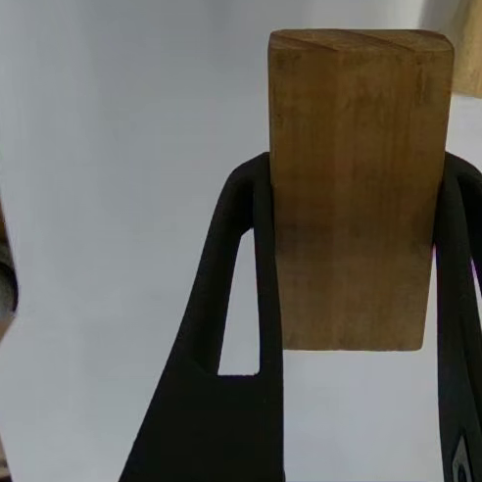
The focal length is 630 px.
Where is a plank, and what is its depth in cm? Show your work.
Location: (358, 79)
Edges: (273, 189), (437, 191)
Span in pixels = sqrt((437 - 273)^2 + (191 - 189)^2) = 164 px
Physical span: about 2.9 cm
Depth = focal length * physical span / span in pixels = 630 * 2.9 / 164 = 11.1 cm
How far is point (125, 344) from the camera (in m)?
0.30
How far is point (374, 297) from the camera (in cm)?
12.2
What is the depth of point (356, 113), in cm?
10.5
